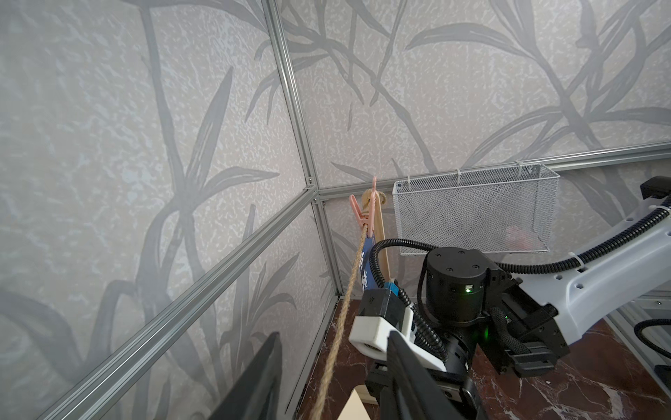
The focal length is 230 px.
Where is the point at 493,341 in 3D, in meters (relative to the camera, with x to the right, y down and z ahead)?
(0.178, 0.138, 0.262)

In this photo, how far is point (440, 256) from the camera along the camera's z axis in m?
0.269

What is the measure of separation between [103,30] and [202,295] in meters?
0.352

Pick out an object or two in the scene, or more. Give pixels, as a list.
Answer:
- string [348,287]

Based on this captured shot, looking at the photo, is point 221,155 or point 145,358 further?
point 221,155

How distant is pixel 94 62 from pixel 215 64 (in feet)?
0.689

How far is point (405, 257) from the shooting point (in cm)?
80.6

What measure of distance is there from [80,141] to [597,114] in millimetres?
929

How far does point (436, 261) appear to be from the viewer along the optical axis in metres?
0.259

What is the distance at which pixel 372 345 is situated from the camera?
0.594 feet

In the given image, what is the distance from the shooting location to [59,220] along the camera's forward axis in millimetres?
249

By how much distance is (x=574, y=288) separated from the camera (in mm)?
257

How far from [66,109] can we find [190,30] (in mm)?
248

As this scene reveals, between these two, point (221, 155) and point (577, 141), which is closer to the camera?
point (221, 155)

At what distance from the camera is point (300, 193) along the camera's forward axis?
2.377ft

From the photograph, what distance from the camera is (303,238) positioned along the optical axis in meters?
0.733

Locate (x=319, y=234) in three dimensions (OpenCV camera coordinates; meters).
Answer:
(-0.051, 0.086, 0.834)

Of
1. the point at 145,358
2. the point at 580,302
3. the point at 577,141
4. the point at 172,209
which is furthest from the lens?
the point at 577,141
